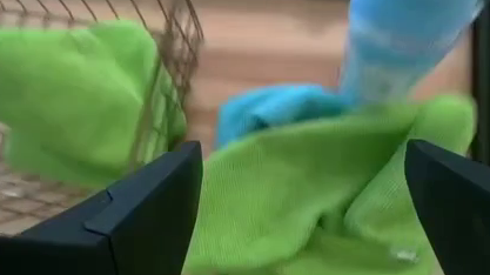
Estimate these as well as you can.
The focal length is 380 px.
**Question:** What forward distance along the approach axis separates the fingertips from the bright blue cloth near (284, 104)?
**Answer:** 177 mm

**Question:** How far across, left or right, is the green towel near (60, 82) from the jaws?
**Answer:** left 166 mm

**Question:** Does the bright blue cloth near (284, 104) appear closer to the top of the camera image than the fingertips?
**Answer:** yes

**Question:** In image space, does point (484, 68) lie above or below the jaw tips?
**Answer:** above

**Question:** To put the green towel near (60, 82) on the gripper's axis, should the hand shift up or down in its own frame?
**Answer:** down

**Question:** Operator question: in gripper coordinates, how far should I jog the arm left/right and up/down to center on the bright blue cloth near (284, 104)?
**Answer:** left 2 mm; down 57 mm

